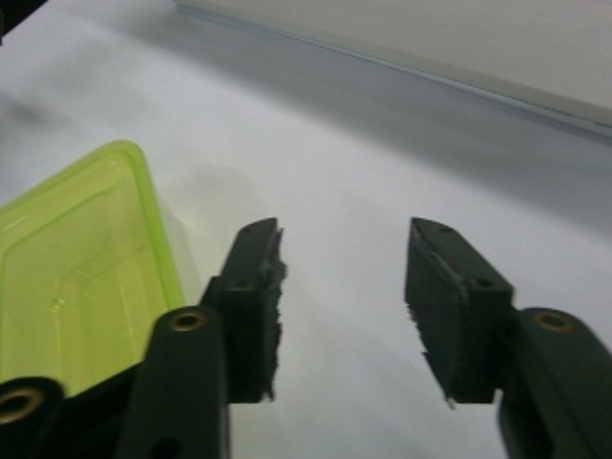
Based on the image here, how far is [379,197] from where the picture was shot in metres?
0.204

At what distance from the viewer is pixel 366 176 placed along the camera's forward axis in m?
0.212

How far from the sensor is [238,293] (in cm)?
7.5

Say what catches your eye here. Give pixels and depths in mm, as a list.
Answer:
- container (48, 278): 245 mm

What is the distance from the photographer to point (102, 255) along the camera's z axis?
0.242m

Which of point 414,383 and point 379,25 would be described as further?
point 379,25

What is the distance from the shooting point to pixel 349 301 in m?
0.183

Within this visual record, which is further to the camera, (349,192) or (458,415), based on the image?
(349,192)

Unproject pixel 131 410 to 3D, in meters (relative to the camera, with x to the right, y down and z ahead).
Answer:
(-0.023, 0.023, 0.053)

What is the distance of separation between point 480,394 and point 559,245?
0.378 feet

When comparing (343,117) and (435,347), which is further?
(343,117)

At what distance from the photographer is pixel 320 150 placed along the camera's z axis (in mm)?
231

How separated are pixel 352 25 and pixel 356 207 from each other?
0.409 ft

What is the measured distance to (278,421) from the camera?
0.168 m

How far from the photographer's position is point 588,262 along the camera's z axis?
159 mm

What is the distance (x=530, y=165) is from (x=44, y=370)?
261mm

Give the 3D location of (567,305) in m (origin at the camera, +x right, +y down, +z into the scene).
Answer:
(0.098, 0.028, 0.155)

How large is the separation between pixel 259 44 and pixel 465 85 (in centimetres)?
15.3
